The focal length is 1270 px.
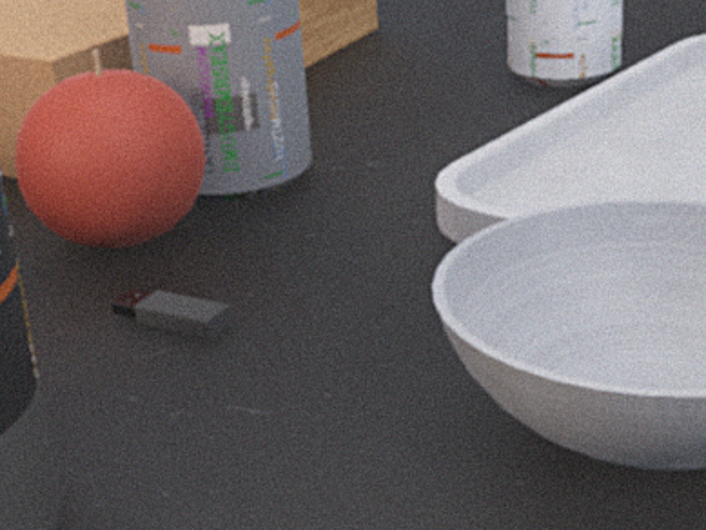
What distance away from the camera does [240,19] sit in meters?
0.527

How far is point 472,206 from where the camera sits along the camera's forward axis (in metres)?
0.495

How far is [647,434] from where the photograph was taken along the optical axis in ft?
1.040

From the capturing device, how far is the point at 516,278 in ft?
1.341

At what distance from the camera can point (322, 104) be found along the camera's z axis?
2.257 ft

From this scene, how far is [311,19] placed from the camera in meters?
0.756

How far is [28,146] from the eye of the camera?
49.2 centimetres

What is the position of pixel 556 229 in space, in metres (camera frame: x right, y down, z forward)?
(0.067, -0.012, 0.417)

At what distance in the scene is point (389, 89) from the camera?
2.312 ft

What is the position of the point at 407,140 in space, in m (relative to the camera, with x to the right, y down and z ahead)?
(0.027, -0.061, 0.623)

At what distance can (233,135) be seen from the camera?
545 mm
